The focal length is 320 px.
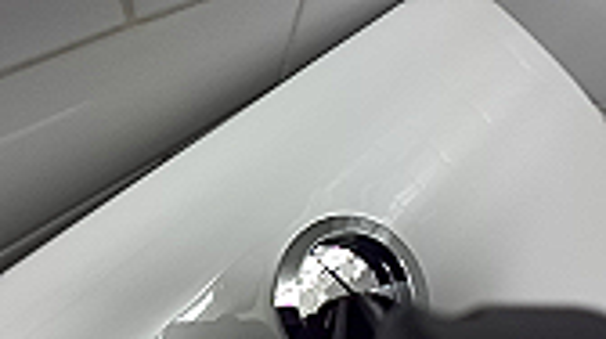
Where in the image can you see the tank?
(434, 135)

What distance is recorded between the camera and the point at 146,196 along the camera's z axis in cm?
19.8

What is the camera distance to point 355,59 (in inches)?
10.61

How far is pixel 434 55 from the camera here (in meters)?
0.270

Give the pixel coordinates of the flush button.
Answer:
(351, 279)
